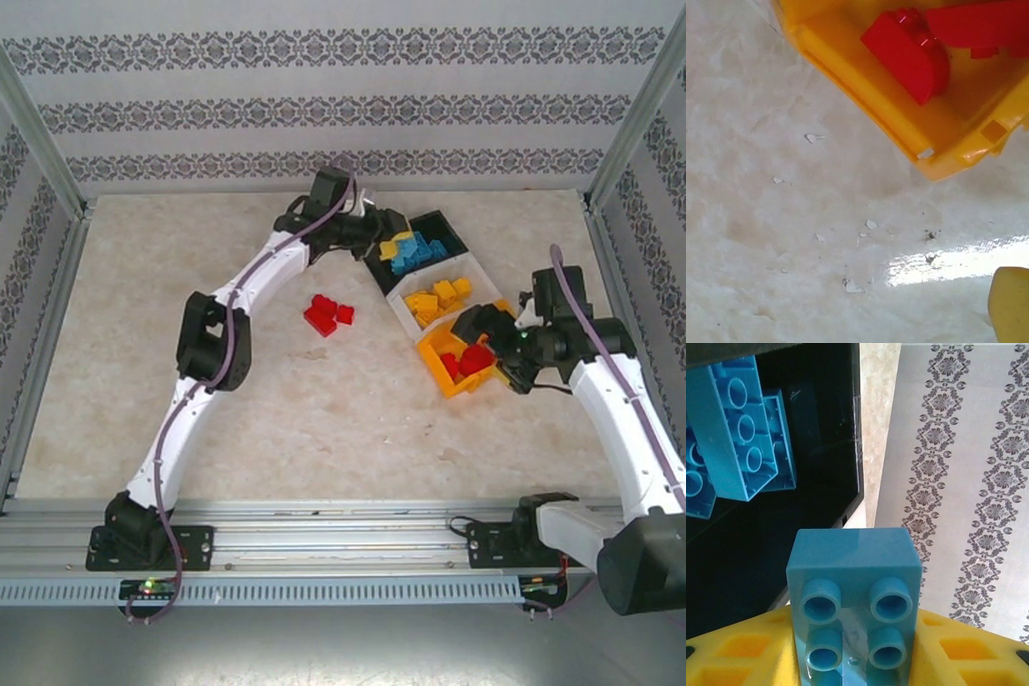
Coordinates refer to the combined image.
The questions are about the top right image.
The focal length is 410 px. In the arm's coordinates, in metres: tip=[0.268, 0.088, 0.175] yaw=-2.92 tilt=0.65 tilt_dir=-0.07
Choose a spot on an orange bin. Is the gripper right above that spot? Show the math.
Orange bin: pixel (877, 104)
Going straight down, the gripper lands at: (942, 163)
Offset right in the picture ≈ -0.041 m
Offset up in the picture ≈ 0.016 m
Picture right, in the arm's axes = (cos(yaw), sin(yaw)) = (cos(-2.92), sin(-2.92)) = (-0.976, -0.220)
Picture up, in the arm's axes = (-sin(yaw), cos(yaw)) = (0.220, -0.976)
Move = offset right × picture right + offset up × picture up = -0.041 × (-0.976, -0.220) + 0.016 × (0.220, -0.976) = (0.044, -0.007) m
Target = tip + move = (0.268, 0.088) + (0.044, -0.007) = (0.312, 0.081) m
Distance to move = √(0.044² + (-0.007)²) = 0.045 m
Lined up (within 0.02 m)? 0.045 ≥ 0.02, so no
